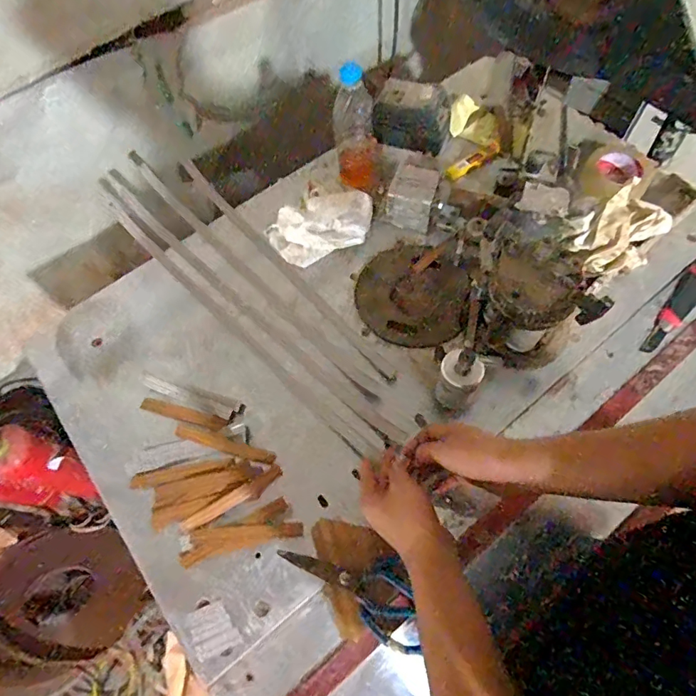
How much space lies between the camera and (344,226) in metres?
0.81

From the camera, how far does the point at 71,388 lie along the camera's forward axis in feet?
2.39

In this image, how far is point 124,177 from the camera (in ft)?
3.42

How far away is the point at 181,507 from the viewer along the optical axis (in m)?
0.65

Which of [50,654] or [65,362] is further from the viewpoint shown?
[50,654]

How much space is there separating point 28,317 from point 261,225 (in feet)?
2.52

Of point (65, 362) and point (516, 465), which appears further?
point (65, 362)

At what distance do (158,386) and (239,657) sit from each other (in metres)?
0.39

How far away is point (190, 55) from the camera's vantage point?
1.00 m

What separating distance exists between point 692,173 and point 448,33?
94.7 centimetres

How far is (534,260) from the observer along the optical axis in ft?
2.04

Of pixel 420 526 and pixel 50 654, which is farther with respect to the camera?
pixel 50 654

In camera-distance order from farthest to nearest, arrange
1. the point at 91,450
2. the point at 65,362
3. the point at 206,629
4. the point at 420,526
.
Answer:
the point at 65,362 > the point at 91,450 > the point at 206,629 > the point at 420,526

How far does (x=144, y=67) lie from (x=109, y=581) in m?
1.32

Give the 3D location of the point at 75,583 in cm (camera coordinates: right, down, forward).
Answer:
(-76.2, 66.0, 132.0)

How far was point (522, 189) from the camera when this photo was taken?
76.5cm

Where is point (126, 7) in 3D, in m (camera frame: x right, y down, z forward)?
(-0.420, -0.646, 0.895)

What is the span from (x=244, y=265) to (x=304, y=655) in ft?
1.93

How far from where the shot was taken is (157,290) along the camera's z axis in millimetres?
802

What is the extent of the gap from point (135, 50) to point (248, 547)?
0.96 metres

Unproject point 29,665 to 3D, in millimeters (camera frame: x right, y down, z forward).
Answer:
(-805, 803, 1192)

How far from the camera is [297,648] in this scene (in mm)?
581

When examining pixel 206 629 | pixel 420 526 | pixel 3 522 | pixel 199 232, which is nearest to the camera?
pixel 420 526
